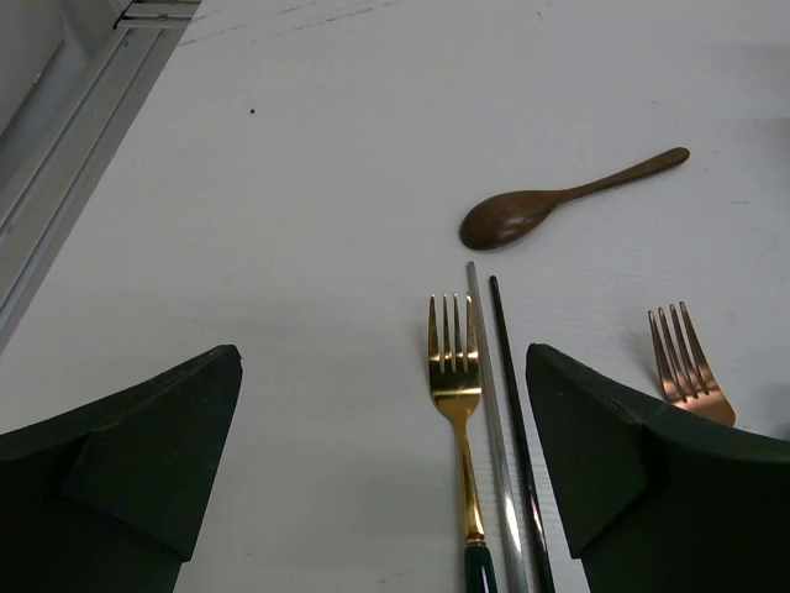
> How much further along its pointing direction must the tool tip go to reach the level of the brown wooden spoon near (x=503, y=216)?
Approximately 12.6cm
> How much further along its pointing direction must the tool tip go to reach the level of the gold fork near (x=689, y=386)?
Approximately 2.8cm
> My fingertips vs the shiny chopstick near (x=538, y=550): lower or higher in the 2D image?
Higher
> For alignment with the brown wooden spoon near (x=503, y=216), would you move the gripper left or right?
Right
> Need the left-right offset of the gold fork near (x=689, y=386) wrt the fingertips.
Right by 14.1cm
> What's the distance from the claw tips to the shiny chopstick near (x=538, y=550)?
Approximately 11.0cm
